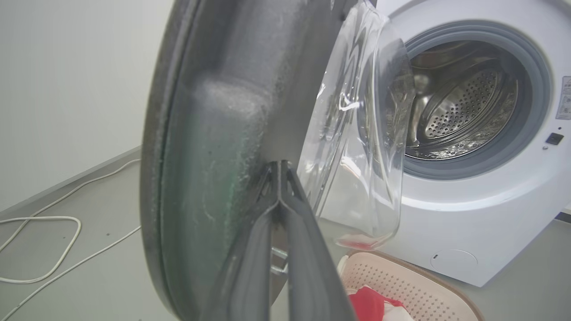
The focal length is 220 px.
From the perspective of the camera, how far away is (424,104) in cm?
81.1

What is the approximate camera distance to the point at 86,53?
2.113ft

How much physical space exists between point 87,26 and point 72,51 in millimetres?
88

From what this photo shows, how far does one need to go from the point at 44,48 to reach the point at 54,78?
0.280 feet

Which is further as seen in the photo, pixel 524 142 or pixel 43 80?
pixel 43 80

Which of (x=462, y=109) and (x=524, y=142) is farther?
(x=462, y=109)

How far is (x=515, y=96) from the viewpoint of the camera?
430mm

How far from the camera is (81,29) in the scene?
0.61 meters

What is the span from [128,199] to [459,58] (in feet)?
4.12

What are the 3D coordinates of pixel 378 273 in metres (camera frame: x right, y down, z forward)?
(0.238, 0.304, 0.550)

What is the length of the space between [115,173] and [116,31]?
1.853 ft

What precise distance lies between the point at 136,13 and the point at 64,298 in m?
0.85

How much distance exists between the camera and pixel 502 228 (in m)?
0.51

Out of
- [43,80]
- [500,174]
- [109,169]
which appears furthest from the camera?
[109,169]

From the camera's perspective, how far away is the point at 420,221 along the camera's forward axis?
1.916ft

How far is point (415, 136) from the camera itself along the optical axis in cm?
86.5

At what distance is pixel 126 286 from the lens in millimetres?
543

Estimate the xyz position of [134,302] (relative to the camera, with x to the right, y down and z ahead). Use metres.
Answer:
(-0.366, 0.361, 0.516)

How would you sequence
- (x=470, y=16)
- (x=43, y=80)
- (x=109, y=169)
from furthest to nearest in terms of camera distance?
(x=109, y=169), (x=43, y=80), (x=470, y=16)

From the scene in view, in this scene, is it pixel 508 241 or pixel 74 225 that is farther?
pixel 74 225

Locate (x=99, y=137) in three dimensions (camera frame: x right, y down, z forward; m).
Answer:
(-0.678, -0.059, 0.787)

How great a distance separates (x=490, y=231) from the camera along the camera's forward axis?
0.52 meters

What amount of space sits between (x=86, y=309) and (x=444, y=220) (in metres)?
0.91
